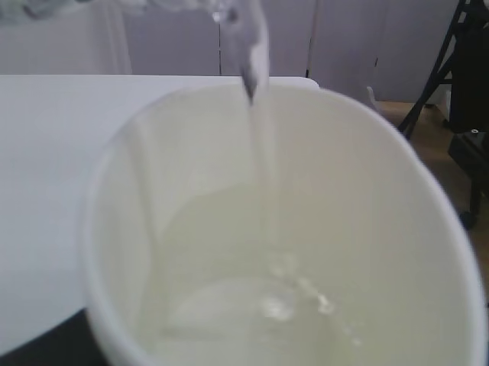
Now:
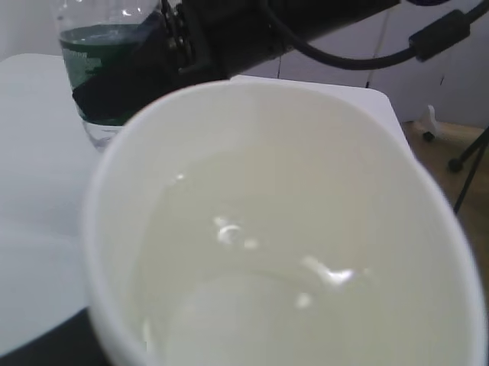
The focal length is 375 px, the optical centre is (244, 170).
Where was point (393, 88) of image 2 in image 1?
[332, 73]
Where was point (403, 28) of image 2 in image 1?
[333, 14]
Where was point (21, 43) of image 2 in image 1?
out of view
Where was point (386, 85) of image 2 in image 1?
[325, 70]
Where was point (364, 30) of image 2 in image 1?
[298, 18]
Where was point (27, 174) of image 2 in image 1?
out of view
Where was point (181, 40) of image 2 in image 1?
moved
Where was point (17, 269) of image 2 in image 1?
out of view
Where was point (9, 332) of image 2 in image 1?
out of view
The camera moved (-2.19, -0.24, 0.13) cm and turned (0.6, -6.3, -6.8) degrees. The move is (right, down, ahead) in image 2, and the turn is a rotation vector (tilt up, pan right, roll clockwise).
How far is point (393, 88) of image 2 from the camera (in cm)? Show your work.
In image 1: (332, 73)
Lens distortion: small
With the camera's turn undone = (332, 73) rotated by (-0.6, 6.3, 6.8) degrees = (388, 88)
Parallax in x = 388 - 393 = -5 px, too small to triangulate
Depth ≈ 162.2 cm
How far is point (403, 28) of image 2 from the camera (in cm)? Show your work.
In image 1: (333, 14)
Lens distortion: small
With the camera's turn undone = (333, 14) rotated by (-0.6, 6.3, 6.8) degrees = (396, 28)
Parallax in x = 396 - 403 = -7 px, too small to triangulate
Depth ≈ 142.7 cm
